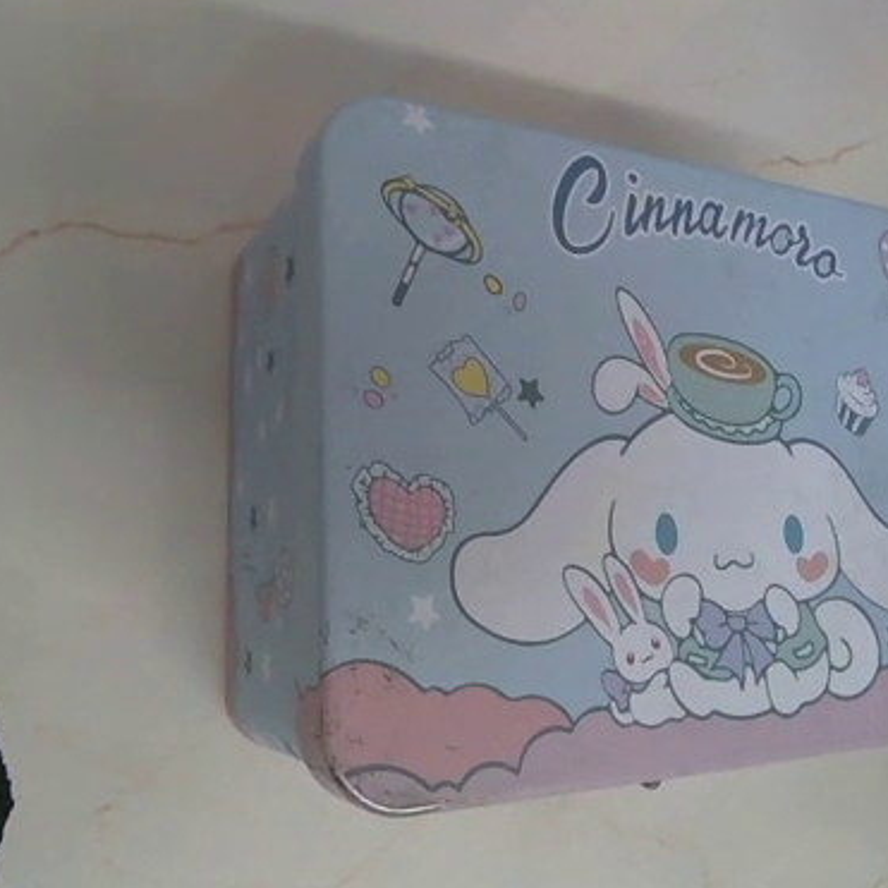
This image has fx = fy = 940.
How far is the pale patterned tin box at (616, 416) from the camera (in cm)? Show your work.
Physical span ≈ 12.8 cm
Edges: (616, 149), (616, 783)
Span in the image = 783 - 149 = 634 px
Distance from the camera = focal length · physical span / span in the image = 940 · 12.8 / 634 = 19.0 cm
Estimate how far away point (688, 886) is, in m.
0.261
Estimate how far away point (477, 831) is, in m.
0.237
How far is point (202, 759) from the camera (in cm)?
21.1
